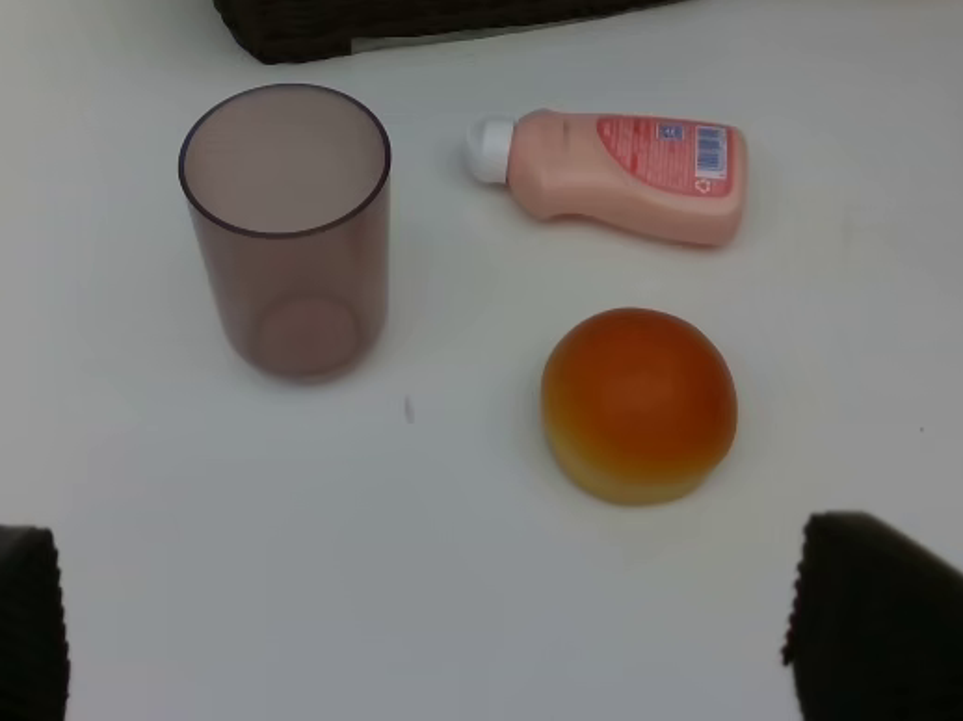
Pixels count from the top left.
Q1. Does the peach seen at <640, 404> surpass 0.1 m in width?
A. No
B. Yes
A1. A.

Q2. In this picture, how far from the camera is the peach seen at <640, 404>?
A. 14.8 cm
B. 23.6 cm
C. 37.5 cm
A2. C.

